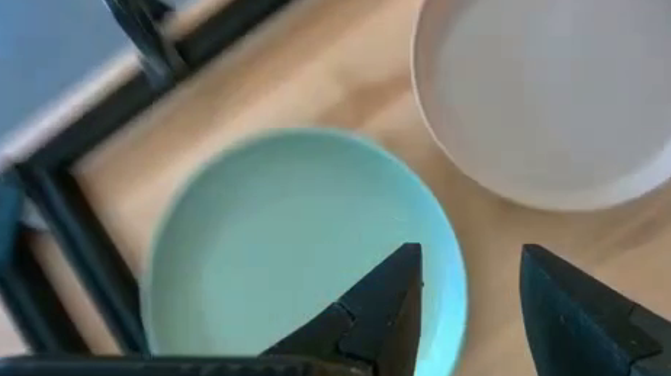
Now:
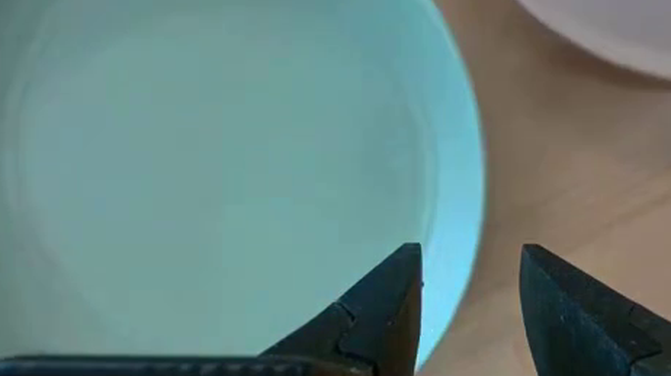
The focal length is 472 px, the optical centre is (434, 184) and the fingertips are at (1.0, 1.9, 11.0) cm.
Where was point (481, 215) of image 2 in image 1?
[466, 303]
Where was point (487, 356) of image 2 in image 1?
out of view
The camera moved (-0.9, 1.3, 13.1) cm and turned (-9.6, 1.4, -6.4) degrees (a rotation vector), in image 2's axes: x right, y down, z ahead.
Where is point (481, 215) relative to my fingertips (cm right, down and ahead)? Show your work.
In image 1: (466, 303)
Lens distortion: small
Corrected for the turn = (466, 303) rotated by (9.6, -1.4, 6.4) degrees = (445, 224)
Parallax in x = 445 - 481 = -36 px
Pixels from centre = 445 - 434 = 11 px
Depth = (focal length × move right - pixels from centre × move ahead) / parallax = (472 × (-0.9) - 11 × 13.1) / (-36) = (-424.8 - 144.1) / (-36) = -568.9 / (-36) = 15.8 cm
Right of the camera = (x - centre x) × depth / focal length = (481 - 434) × 15.8 / 472 = 1.6 cm
Down from the camera = (y - centre y) × depth / focal length = (215 - 184) × 15.8 / 472 = 1.0 cm
From the fingertips = (right, down, depth) - fingertips = (1.6, 1.0, 15.8) - (1.0, 1.9, 11.0) = (0.6, -0.9, 4.8) cm
Between the fingers? no
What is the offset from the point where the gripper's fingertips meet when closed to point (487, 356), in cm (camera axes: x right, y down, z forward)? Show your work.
In image 1: out of view, so can't triangulate
Depth ≈ 18.3 cm
Right of the camera = (x - centre x) × depth / focal length = (487 - 434) × 18.3 / 472 = 2.1 cm
Down from the camera = (y - centre y) × depth / focal length = (356 - 184) × 18.3 / 472 = 6.7 cm
From the fingertips = (right, down, depth) - fingertips = (2.1, 6.7, 18.3) - (1.0, 1.9, 11.0) = (1.1, 4.8, 7.3) cm
Between the fingers? no
